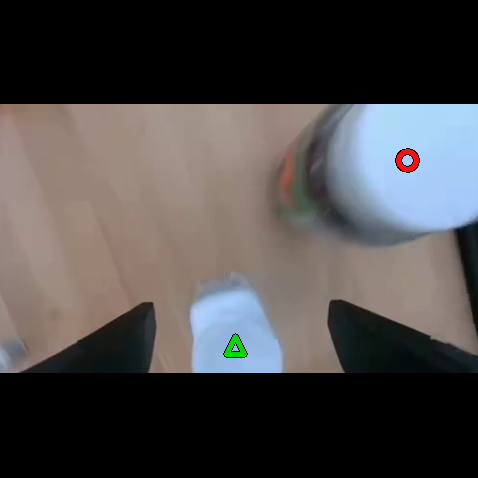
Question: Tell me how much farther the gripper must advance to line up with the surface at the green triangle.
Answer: 24 millimetres

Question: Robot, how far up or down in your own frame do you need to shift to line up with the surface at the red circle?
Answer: 53 millimetres up

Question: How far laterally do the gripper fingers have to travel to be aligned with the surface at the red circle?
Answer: 46 millimetres right

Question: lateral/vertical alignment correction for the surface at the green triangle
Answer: 2 millimetres left / 27 millimetres down

